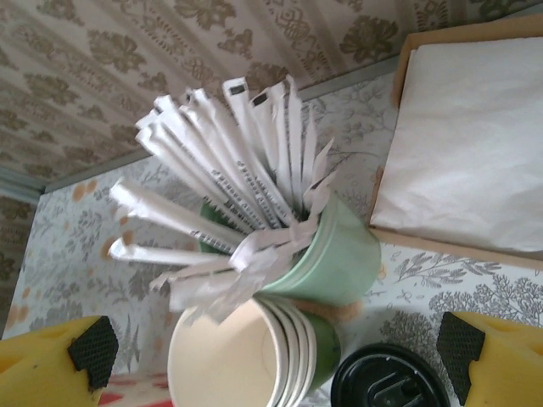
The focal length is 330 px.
Suppose a light puff of air blows the white wrapper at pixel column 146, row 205 slightly toward the camera's right. Do the white wrapper and the lid end up closer together or further apart?
Closer together.

Should a rope on the white wrapper be pulled rightwards to centre it in the frame?
Yes.

Should the camera pan left to bring the lid to the centre of the shot?
No.

